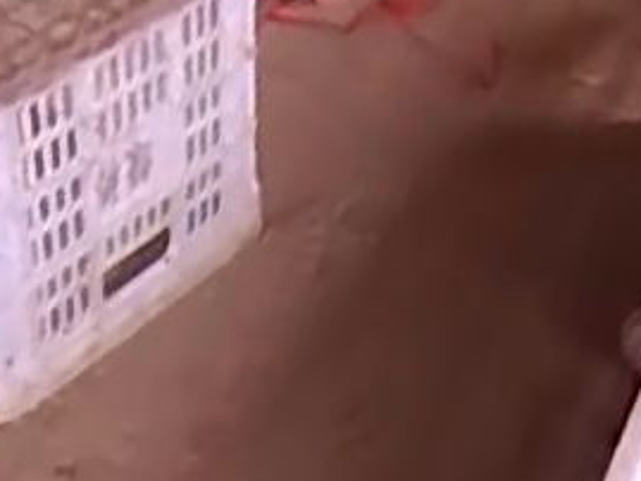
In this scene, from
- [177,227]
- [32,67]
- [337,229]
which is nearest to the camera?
[32,67]

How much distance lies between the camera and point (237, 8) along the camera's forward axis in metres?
1.104

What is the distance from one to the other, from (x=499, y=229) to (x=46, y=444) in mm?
493

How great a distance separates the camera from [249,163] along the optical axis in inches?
48.84

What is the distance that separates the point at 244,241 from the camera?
1.265 meters

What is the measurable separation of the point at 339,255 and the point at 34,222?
1.397 feet

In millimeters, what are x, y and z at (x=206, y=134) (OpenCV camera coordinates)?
(-94, -87, 1158)

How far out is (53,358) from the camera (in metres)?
1.108

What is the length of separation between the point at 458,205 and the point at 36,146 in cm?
51.5

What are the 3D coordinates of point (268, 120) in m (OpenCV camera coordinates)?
(-0.054, -0.123, 1.444)

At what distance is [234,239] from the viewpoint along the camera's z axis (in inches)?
49.11

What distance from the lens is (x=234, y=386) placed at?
1.238m

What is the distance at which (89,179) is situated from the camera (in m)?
1.066

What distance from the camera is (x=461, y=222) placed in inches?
54.20

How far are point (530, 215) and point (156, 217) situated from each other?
38.2 cm

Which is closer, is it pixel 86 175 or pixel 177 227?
pixel 86 175

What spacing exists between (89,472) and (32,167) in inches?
9.59

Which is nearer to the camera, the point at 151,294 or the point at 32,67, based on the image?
the point at 32,67

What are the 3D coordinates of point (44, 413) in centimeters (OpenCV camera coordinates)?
(-22.1, 13.9, 112.2)

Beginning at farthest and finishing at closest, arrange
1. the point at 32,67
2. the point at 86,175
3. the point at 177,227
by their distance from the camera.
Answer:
the point at 177,227 > the point at 86,175 > the point at 32,67

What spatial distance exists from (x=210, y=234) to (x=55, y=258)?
19.0 cm

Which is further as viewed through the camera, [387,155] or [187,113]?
[387,155]

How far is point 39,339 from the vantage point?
1084 millimetres
